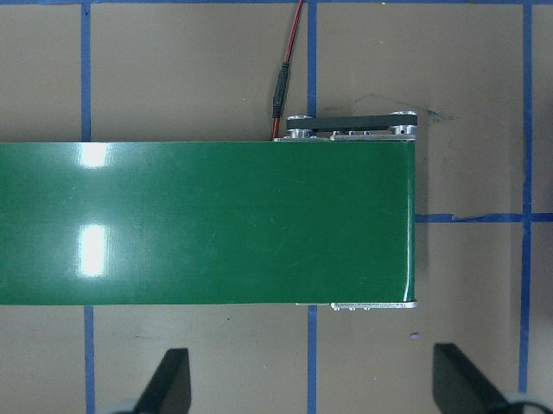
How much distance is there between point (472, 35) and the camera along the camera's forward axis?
430 millimetres

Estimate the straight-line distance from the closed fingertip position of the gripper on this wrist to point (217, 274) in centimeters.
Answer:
21.7

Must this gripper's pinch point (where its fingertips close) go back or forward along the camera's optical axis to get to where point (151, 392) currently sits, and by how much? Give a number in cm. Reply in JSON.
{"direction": "back", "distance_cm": 4.6}

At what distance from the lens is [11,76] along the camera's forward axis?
41.9cm

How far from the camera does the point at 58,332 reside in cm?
42.8

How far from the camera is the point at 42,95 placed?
0.421 m

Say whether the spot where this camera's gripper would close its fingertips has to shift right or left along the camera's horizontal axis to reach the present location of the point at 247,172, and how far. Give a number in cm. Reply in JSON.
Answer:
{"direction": "left", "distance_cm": 4.2}

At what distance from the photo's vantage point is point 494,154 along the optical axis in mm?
435

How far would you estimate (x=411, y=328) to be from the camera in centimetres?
43.8

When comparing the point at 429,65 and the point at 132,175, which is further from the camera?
the point at 429,65

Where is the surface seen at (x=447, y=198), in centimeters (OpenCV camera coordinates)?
(18.0, -0.6, 43.5)

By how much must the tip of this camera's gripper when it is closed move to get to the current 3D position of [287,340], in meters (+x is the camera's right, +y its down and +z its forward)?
(-0.005, 0.088, 0.275)

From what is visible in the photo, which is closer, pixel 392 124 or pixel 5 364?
pixel 392 124

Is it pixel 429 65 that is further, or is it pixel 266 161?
pixel 429 65

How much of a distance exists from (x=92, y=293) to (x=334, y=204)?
235mm

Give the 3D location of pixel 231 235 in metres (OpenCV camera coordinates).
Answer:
(-0.046, 0.028, 0.366)

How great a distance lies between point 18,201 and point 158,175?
128 mm

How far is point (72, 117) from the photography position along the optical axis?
42.2 cm

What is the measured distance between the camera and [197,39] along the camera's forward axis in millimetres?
423

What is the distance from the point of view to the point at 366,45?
0.428m

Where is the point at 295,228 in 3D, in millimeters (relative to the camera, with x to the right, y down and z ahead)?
(12, 22, 367)

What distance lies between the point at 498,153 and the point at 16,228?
48.9cm

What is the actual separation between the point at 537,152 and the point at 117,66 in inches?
18.21

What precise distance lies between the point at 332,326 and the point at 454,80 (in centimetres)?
29.8

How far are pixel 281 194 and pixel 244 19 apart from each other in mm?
200
